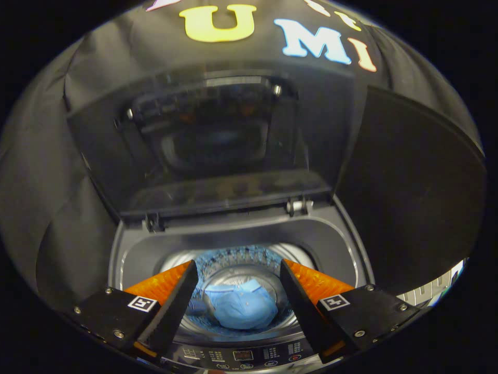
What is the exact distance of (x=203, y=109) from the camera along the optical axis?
0.160 m

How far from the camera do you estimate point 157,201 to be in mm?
226

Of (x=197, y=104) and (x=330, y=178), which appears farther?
(x=330, y=178)

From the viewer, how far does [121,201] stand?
220 millimetres

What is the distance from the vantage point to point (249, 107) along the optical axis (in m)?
0.166

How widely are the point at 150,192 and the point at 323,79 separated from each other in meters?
0.286

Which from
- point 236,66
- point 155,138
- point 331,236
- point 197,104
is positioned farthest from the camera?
point 331,236

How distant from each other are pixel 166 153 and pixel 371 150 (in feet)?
0.996

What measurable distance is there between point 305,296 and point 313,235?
15.9cm

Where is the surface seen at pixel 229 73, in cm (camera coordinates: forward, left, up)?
(13.4, 1.8, 13.2)

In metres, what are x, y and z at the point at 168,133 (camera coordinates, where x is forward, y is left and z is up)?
(0.174, 0.093, 0.073)

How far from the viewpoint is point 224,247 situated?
241 millimetres

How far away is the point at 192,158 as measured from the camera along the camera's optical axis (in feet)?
0.654

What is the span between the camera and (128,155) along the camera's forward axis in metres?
0.182

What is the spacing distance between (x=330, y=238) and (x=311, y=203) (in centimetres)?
6.4

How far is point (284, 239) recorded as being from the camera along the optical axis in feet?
0.802

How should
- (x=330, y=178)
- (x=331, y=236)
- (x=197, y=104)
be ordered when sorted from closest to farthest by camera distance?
(x=197, y=104) < (x=331, y=236) < (x=330, y=178)

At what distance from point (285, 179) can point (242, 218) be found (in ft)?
0.273

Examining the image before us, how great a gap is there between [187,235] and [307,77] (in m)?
0.273

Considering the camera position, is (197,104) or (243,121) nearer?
(197,104)

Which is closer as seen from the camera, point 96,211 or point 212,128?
point 212,128

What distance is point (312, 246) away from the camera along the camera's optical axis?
236 millimetres

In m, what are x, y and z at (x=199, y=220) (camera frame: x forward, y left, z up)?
(0.229, 0.070, -0.053)
